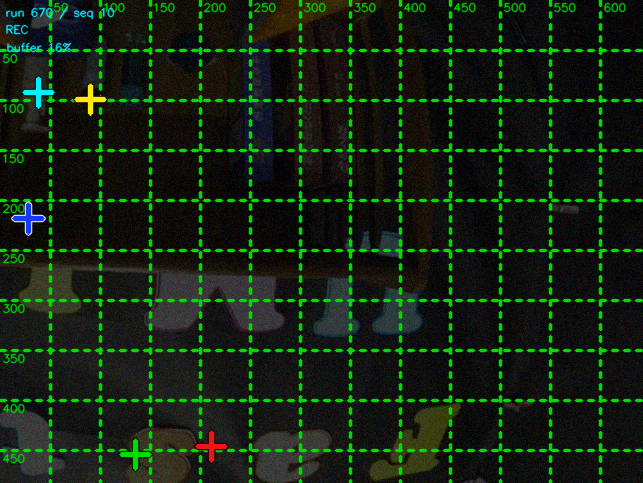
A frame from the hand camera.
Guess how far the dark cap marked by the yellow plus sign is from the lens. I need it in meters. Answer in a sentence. The dark cap marked by the yellow plus sign sits 0.554 meters from the camera.
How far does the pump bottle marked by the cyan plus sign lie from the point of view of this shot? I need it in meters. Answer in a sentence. The distance from the camera to the pump bottle marked by the cyan plus sign comes out to 0.514 meters.
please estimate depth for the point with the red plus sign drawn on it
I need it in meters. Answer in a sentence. The point with the red plus sign drawn on it appears at a camera distance of 0.956 meters.
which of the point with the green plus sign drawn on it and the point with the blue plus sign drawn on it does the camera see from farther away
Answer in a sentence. Seen from the camera, of the point with the green plus sign drawn on it and the point with the blue plus sign drawn on it the further one is the point with the green plus sign drawn on it.
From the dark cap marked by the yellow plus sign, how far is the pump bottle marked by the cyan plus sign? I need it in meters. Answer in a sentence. As the crow flies, the dark cap marked by the yellow plus sign to the pump bottle marked by the cyan plus sign is 0.083 meters.
